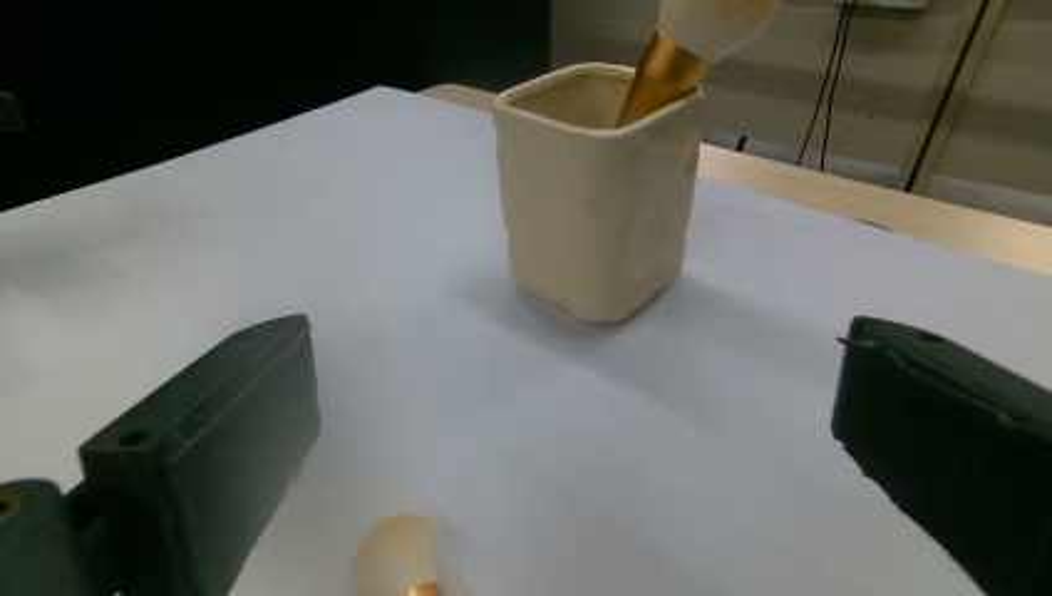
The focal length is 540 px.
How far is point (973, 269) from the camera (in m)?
0.30
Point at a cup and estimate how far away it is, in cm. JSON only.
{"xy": [599, 197], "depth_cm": 23.1}
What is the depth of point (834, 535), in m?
0.19
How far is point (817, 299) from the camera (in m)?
0.29
